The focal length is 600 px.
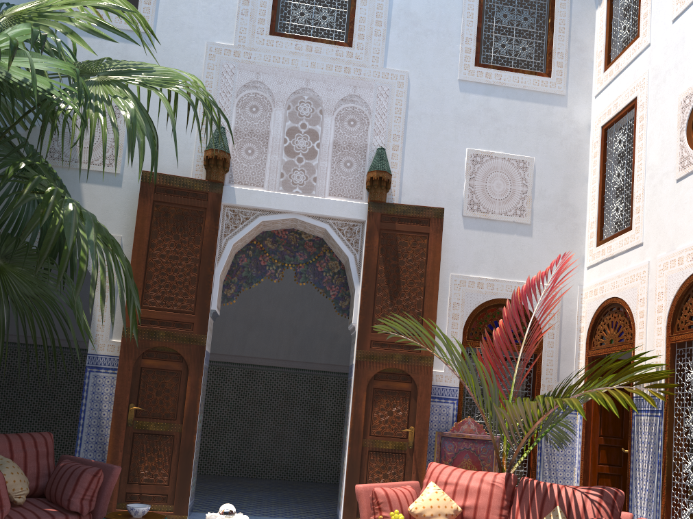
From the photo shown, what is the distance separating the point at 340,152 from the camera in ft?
15.7

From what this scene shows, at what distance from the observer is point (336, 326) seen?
724cm

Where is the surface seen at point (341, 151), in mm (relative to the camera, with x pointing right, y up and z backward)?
(-37, 812, -4786)

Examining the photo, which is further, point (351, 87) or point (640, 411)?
point (351, 87)

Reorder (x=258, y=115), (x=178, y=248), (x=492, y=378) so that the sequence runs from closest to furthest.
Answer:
1. (x=492, y=378)
2. (x=178, y=248)
3. (x=258, y=115)

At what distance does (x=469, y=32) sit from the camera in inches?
203

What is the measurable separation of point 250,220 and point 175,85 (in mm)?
1393

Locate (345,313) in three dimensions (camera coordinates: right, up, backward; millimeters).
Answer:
(-6, -428, -4774)

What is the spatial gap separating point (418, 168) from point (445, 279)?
2.94 feet

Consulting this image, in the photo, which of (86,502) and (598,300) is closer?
(86,502)

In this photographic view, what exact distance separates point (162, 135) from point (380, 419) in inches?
104

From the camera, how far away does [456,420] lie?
14.4ft

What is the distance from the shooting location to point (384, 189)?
184 inches

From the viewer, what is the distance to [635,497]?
362 centimetres

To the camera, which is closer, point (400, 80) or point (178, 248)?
point (178, 248)

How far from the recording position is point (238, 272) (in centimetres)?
475

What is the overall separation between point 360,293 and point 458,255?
0.83 m

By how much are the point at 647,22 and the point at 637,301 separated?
6.50ft

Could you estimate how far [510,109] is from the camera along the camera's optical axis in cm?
505

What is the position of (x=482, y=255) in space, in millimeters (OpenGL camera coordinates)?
(1056, 24, -4732)

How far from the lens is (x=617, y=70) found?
481 centimetres

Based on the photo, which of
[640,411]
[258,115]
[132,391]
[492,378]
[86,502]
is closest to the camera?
[86,502]

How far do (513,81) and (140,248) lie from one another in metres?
3.20
